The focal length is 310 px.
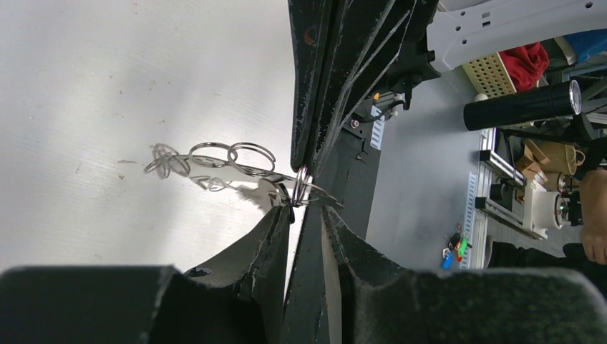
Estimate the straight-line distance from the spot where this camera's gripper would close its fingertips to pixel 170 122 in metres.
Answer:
0.255

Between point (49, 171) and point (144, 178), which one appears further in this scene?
point (144, 178)

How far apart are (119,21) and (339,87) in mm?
313

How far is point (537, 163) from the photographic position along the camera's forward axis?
3102 mm

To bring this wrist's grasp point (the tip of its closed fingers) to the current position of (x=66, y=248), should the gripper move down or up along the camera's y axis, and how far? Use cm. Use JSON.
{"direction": "down", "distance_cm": 4.9}

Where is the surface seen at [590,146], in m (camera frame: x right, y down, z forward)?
(2.557, -0.255, 2.777)

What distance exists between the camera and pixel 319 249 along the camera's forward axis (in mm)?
458

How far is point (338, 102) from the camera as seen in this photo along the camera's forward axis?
0.395 feet

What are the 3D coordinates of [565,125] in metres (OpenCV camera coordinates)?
(2.177, -0.412, 2.586)

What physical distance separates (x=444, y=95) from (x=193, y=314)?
2.524 feet

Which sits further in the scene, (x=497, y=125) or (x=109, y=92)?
(x=497, y=125)

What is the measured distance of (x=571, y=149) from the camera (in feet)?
9.828

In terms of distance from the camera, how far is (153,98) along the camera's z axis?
1.089 ft

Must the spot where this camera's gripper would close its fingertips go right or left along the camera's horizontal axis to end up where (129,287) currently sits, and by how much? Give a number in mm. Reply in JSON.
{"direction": "left", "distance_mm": 17}

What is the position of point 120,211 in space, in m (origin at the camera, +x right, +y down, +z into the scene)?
(-0.187, 0.037, 0.308)

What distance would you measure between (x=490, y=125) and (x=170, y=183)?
72.0cm

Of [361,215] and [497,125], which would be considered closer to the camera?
[361,215]

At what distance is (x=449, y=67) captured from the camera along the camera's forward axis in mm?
416

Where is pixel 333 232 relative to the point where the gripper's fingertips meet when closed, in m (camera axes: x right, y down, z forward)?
(0.010, 0.001, -0.043)

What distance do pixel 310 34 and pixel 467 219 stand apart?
756mm

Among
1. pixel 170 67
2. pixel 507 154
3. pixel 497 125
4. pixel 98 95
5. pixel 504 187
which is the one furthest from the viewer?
pixel 507 154

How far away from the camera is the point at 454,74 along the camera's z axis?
2.421 ft

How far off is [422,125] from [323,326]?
43.2cm

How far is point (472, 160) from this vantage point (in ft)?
2.529

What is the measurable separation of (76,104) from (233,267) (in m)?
0.307

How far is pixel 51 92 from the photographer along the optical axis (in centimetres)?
28.0

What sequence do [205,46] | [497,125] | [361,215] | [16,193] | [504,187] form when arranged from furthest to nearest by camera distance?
[504,187] → [497,125] → [361,215] → [205,46] → [16,193]
